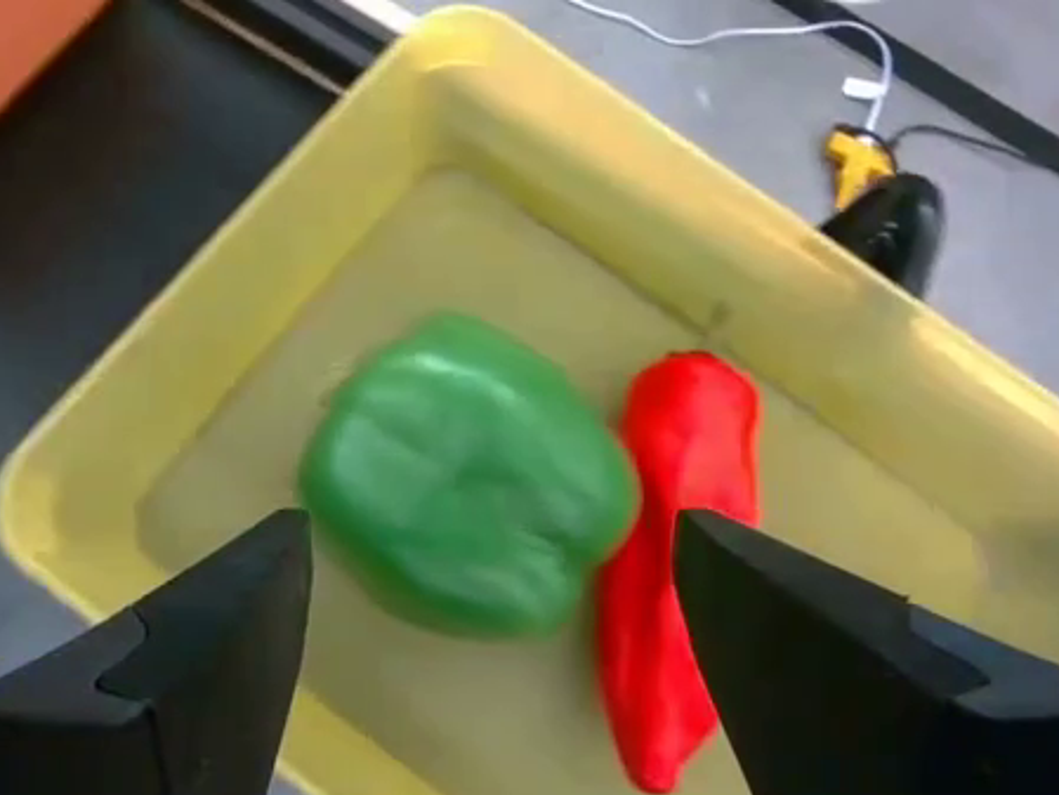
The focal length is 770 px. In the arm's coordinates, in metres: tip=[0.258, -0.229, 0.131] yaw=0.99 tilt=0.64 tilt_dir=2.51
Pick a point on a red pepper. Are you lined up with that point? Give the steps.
Red pepper: pixel (692, 399)
Where the gripper would land if lowered vertically: (474, 585)
Error right in the picture ≈ 0.066 m
Error up in the picture ≈ 0.056 m
Picture right, in the arm's axes = (cos(yaw), sin(yaw)) = (cos(0.99), sin(0.99)) = (0.549, 0.836)
Picture up, in the arm's axes = (-sin(yaw), cos(yaw)) = (-0.836, 0.549)
Move = error right · picture right + error up · picture up = 0.066 · (0.549, 0.836) + 0.056 · (-0.836, 0.549) = (-0.011, 0.086) m
Target = tip + move = (0.258, -0.229) + (-0.011, 0.086) = (0.247, -0.143) m
Length of the move = √((-0.011)² + 0.086²) = 0.087 m
Lined up (within 0.02 m)? 0.087 ≥ 0.02, so no
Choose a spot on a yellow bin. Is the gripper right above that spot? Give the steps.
Yellow bin: pixel (487, 192)
Where the gripper would land if lowered vertically: (474, 585)
Error right in the picture ≈ 0.009 m
Error up in the picture ≈ 0.139 m
Picture right, in the arm's axes = (cos(yaw), sin(yaw)) = (cos(0.99), sin(0.99)) = (0.549, 0.836)
Picture up, in the arm's axes = (-sin(yaw), cos(yaw)) = (-0.836, 0.549)
Move = error right · picture right + error up · picture up = 0.009 · (0.549, 0.836) + 0.139 · (-0.836, 0.549) = (-0.111, 0.084) m
Target = tip + move = (0.258, -0.229) + (-0.111, 0.084) = (0.147, -0.145) m
Length of the move = √((-0.111)² + 0.084²) = 0.139 m
Lined up (within 0.02 m)? 0.139 ≥ 0.02, so no
